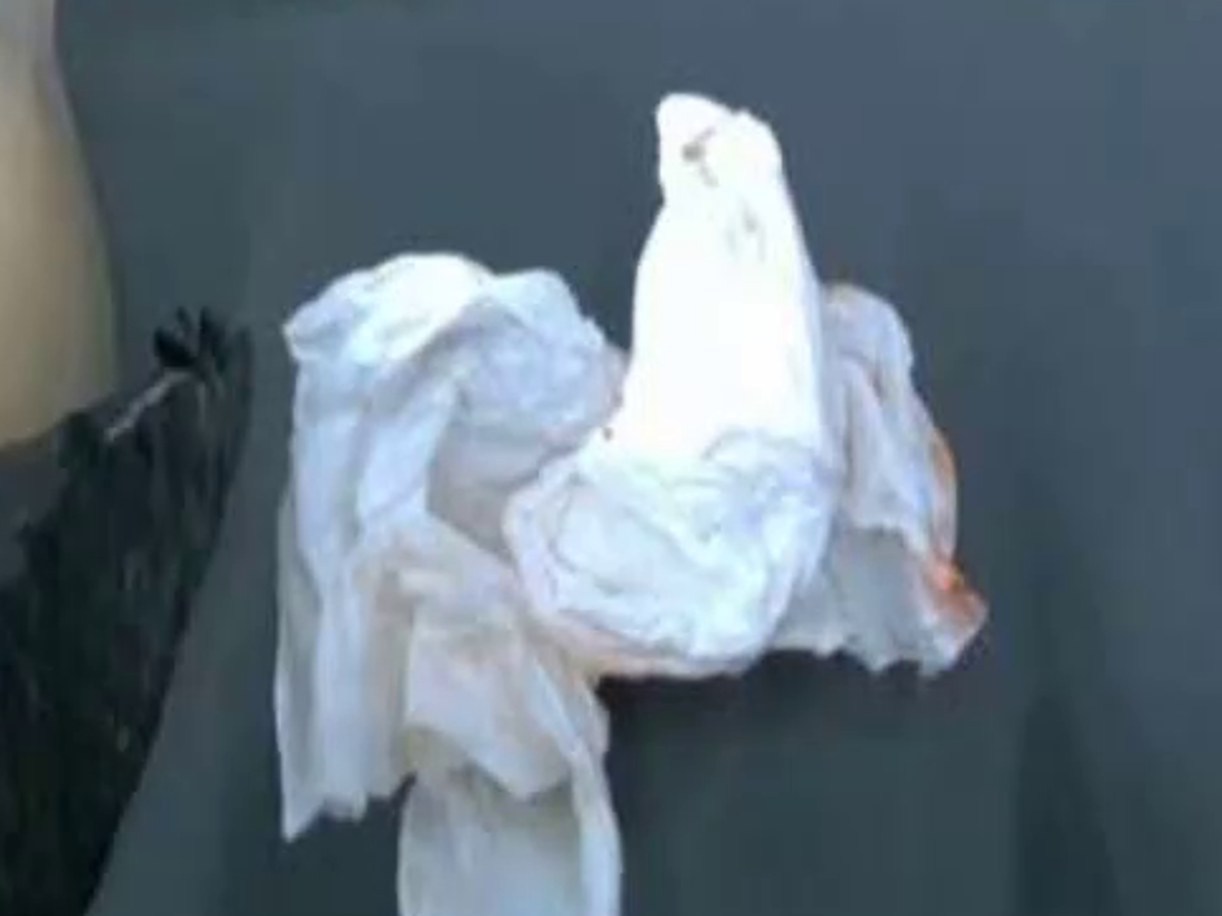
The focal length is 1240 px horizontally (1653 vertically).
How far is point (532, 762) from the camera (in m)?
0.10
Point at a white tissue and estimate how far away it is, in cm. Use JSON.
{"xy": [522, 514], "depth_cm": 10.9}
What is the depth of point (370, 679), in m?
0.10
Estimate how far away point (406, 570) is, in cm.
10.6
